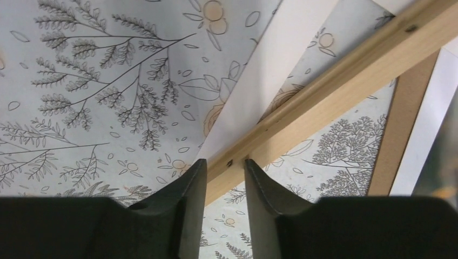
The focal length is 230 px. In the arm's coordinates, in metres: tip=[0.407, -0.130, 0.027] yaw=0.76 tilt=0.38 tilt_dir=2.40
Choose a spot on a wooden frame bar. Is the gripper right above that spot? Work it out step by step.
Wooden frame bar: pixel (422, 29)
Spot straight below the gripper: (227, 146)
Gap right in the picture ≈ 0.095 m
Gap up in the picture ≈ 0.078 m
Picture right, in the arm's axes = (cos(yaw), sin(yaw)) = (cos(0.76), sin(0.76)) = (0.725, 0.689)
Picture up, in the arm's axes = (-sin(yaw), cos(yaw)) = (-0.689, 0.725)
Move = gap right × picture right + gap up × picture up = 0.095 × (0.725, 0.689) + 0.078 × (-0.689, 0.725) = (0.015, 0.122) m
Goal = tip + move = (0.407, -0.130) + (0.015, 0.122) = (0.422, -0.008) m
Length of the move = √(0.015² + 0.122²) = 0.123 m
Lined up (within 0.02 m)? 0.123 ≥ 0.02, so no
